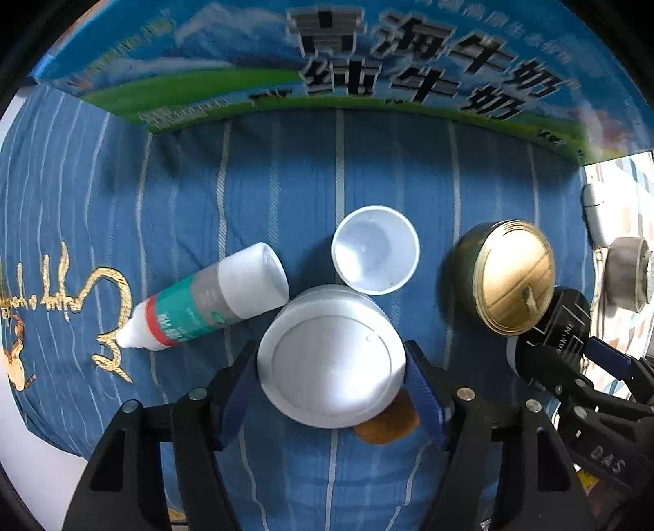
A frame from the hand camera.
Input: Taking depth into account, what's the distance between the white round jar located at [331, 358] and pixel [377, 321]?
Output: ~2.2cm
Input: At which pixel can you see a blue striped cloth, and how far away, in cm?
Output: [285, 171], 15.0cm
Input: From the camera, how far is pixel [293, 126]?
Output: ~14.6cm
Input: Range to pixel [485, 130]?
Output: ~14.0cm
